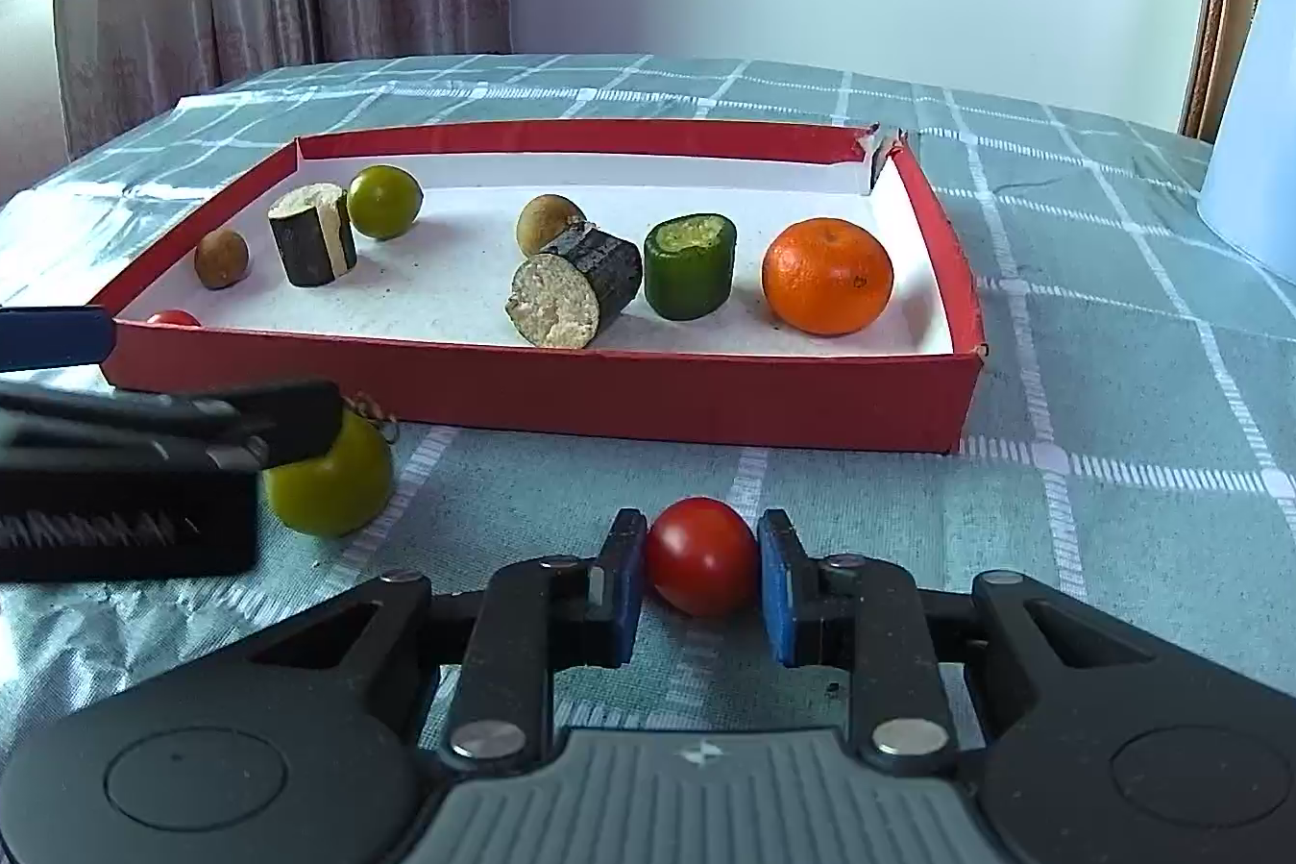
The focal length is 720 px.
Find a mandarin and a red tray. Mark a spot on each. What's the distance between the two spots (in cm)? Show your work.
Mandarin: at (828, 277), depth ≈ 23.4 cm
Red tray: at (438, 351), depth ≈ 18.8 cm
Gap in the image plane ≈ 11.6 cm
Depth gap = 23.4 - 18.8 = 4.6 cm
Total distance = sqrt(gap in the image plane^2 + depth gap^2) = sqrt(11.6^2 + 4.6^2) = 12.5 cm
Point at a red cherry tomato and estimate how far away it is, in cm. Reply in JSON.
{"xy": [699, 550], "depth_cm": 13.1}
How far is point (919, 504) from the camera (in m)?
0.185
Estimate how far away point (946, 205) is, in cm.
35.4
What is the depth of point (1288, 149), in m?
0.300
